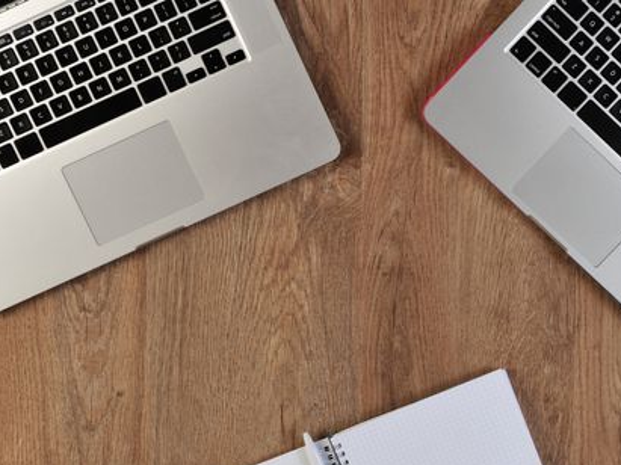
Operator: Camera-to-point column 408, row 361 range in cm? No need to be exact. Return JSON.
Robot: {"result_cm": 122}
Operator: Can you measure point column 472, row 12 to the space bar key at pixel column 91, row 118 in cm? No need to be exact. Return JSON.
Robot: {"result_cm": 36}
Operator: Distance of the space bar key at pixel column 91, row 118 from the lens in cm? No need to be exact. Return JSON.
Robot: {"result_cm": 117}
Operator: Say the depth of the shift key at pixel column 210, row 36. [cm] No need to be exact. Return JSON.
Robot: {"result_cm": 116}
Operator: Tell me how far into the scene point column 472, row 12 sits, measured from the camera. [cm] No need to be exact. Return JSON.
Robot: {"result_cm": 121}
